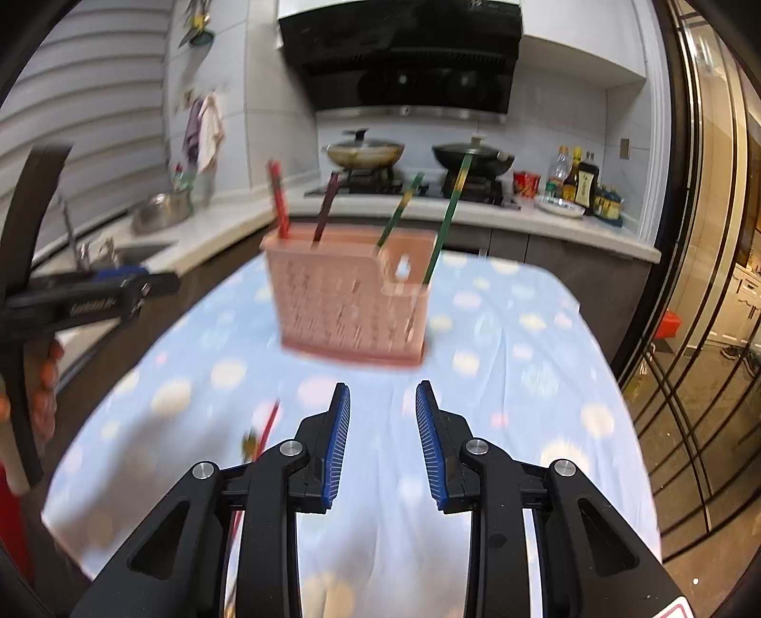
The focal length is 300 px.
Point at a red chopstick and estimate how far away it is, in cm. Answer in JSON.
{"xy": [273, 166], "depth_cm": 31.4}
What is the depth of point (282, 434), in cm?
26.4
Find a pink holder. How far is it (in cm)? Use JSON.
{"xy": [342, 303], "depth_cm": 30.9}
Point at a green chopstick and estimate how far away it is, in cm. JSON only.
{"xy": [397, 217], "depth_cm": 29.4}
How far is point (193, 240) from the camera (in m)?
0.618
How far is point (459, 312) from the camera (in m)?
0.447
